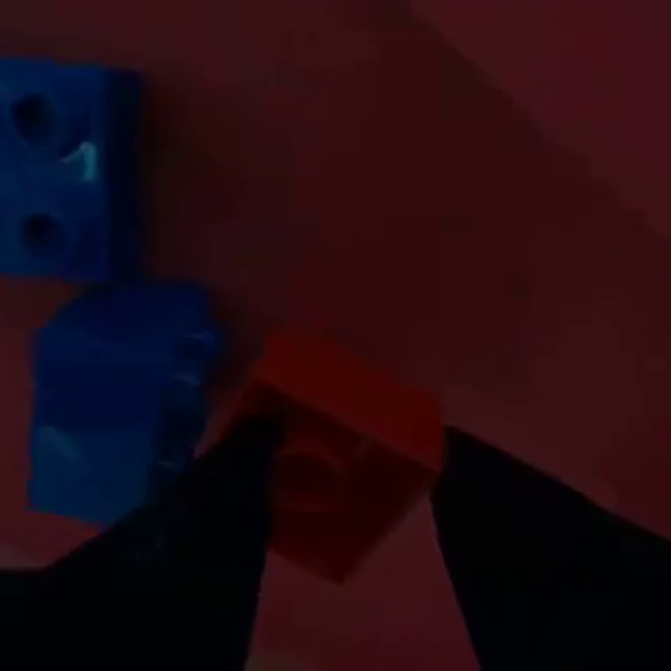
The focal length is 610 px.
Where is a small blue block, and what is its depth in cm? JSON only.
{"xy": [116, 420], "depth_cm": 9.4}
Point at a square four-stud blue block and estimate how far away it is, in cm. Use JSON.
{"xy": [8, 166], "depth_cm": 8.6}
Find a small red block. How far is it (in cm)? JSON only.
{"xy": [328, 465], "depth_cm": 9.8}
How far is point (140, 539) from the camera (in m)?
0.064
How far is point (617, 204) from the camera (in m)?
0.108
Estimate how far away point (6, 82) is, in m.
0.083
